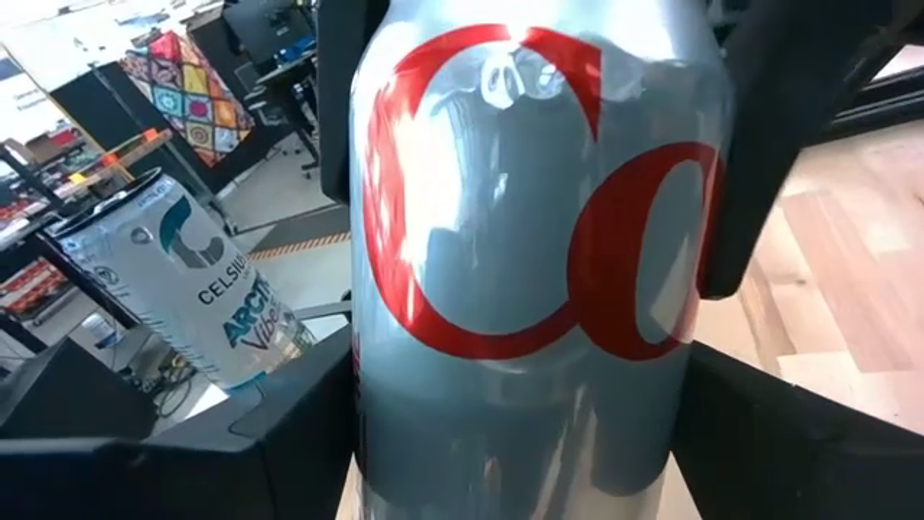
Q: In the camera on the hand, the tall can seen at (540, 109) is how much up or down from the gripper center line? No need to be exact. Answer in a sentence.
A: Shift 0.05 m up to line up.
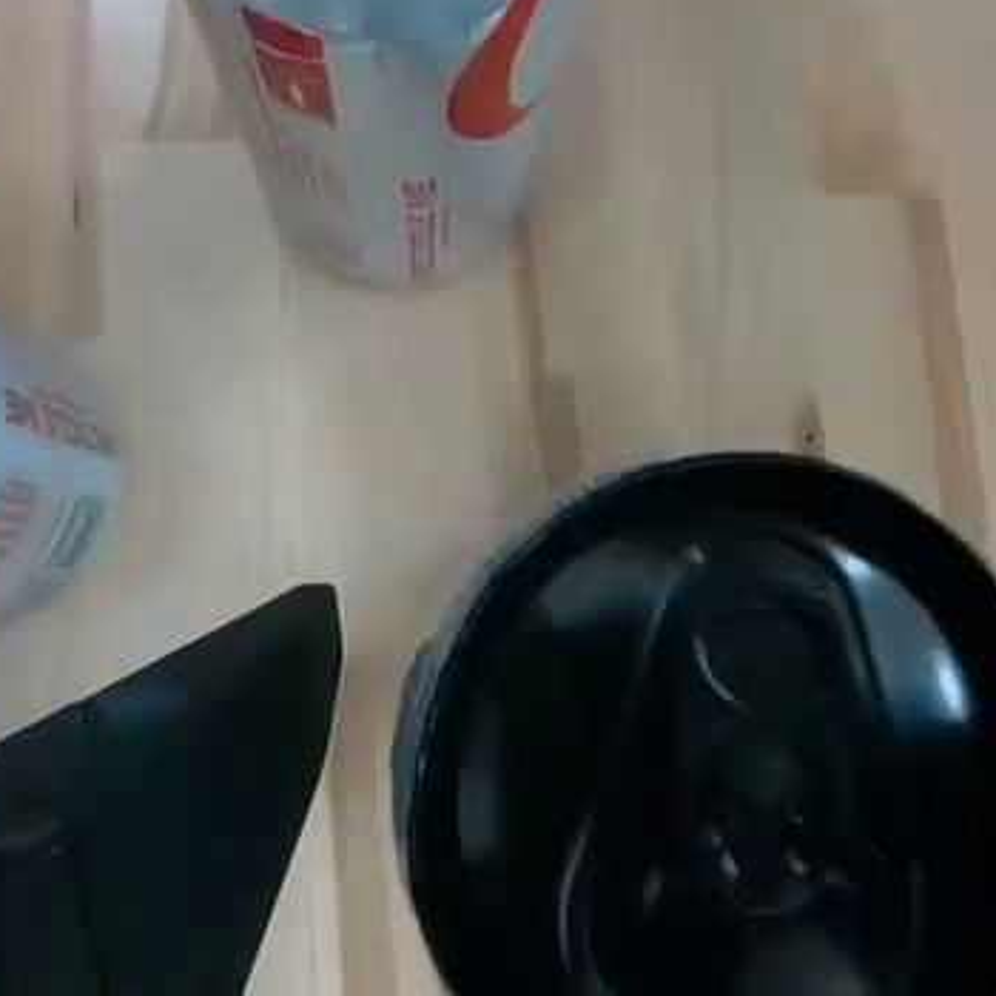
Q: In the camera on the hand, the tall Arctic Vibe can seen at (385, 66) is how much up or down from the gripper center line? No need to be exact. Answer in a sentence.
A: Shift 0.06 m up to line up.
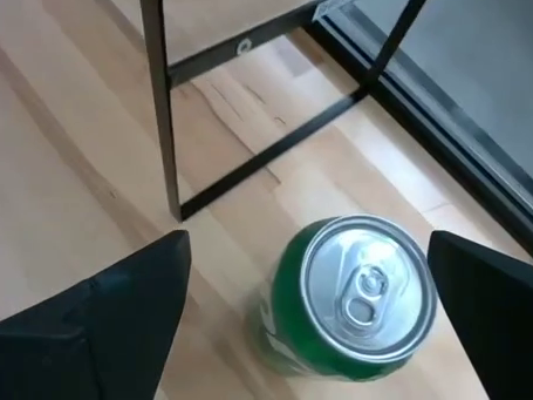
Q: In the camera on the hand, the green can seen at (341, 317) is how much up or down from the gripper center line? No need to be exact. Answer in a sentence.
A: Shift 0.03 m down to line up.
